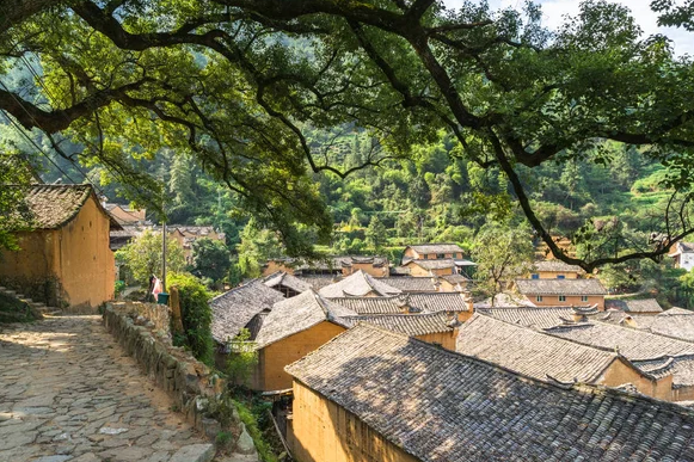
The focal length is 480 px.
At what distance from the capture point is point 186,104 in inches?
389

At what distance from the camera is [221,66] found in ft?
30.6

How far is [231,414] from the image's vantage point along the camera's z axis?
173 inches

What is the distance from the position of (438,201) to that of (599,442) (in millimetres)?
69855

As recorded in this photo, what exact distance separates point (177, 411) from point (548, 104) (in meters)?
5.52

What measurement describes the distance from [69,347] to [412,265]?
2074 inches

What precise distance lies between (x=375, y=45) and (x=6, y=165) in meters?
8.61

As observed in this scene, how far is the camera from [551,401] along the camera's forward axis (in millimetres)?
9428

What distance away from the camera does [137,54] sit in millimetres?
9976

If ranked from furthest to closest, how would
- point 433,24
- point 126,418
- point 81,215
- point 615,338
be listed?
point 615,338, point 81,215, point 433,24, point 126,418

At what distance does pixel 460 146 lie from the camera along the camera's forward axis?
7.79 metres

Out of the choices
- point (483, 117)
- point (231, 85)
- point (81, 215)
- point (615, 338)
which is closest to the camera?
point (483, 117)

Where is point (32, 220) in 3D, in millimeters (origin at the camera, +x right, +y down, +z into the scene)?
(-8096, -278, 12222)

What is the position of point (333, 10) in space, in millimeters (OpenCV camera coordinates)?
(-146, -2445, 5266)

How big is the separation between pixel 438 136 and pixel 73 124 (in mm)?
8003

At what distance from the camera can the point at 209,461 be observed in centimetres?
380

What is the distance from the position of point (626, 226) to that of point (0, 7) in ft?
223

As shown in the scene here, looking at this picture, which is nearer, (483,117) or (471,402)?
(483,117)

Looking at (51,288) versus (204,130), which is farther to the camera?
(51,288)

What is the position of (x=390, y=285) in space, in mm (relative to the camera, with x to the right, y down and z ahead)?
(3903, 4987, 43282)

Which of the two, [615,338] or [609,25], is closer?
[609,25]

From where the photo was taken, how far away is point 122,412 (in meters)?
4.93

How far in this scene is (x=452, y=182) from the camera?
77036 millimetres
